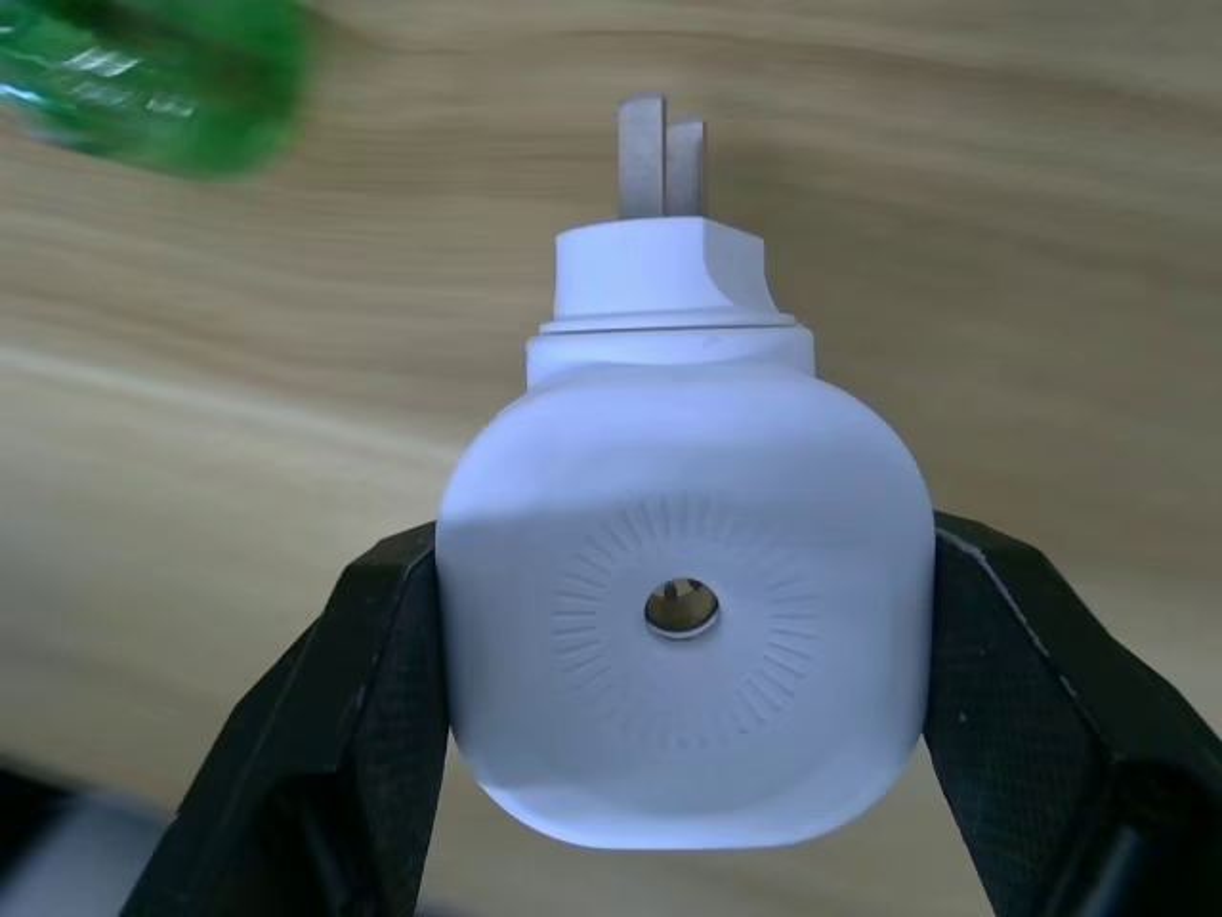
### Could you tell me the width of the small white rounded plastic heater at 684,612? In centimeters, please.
Side to side, the width of the small white rounded plastic heater at 684,612 is about 5.1 cm.

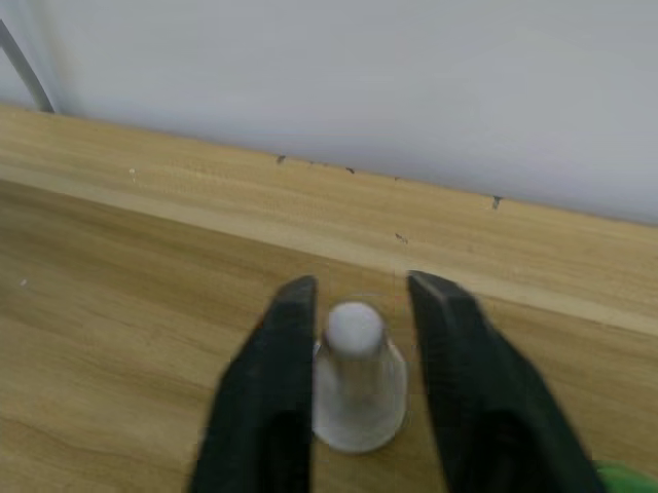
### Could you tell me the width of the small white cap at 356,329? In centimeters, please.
Side to side, the width of the small white cap at 356,329 is about 1.3 cm.

